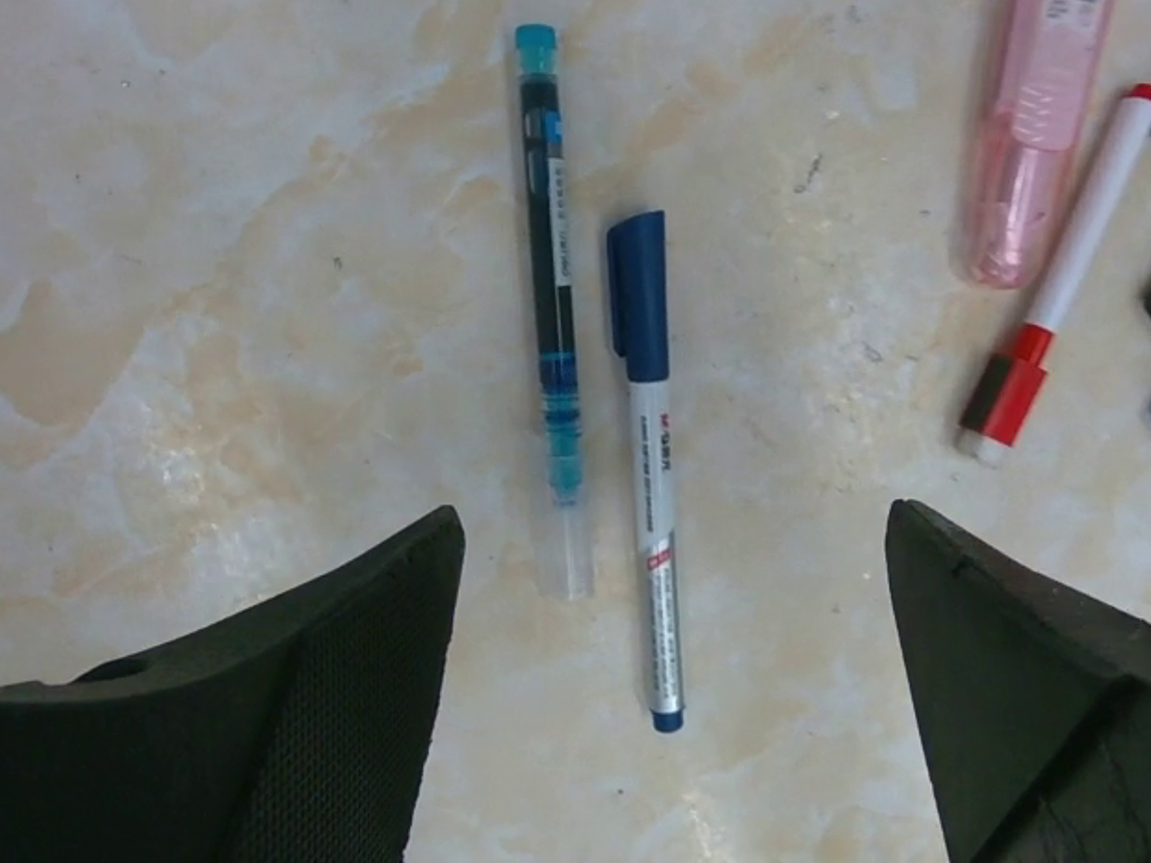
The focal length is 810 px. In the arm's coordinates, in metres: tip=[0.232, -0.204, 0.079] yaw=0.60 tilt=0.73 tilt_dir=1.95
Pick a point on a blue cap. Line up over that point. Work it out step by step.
Blue cap: pixel (635, 240)
Going straight down, the gripper lands at: (636, 457)
Offset right in the picture ≈ 0.000 m
Offset up in the picture ≈ 0.055 m
Picture right, in the arm's axes = (cos(yaw), sin(yaw)) = (cos(0.60), sin(0.60)) = (0.825, 0.565)
Picture up, in the arm's axes = (-sin(yaw), cos(yaw)) = (-0.565, 0.825)
Move = offset right × picture right + offset up × picture up = 0.000 × (0.825, 0.565) + 0.055 × (-0.565, 0.825) = (-0.031, 0.045) m
Goal = tip + move = (0.232, -0.204) + (-0.031, 0.045) = (0.201, -0.159) m
Length of the move = √((-0.031)² + 0.045²) = 0.055 m
Already lined up (within 0.02 m)? 0.055 ≥ 0.02, so no
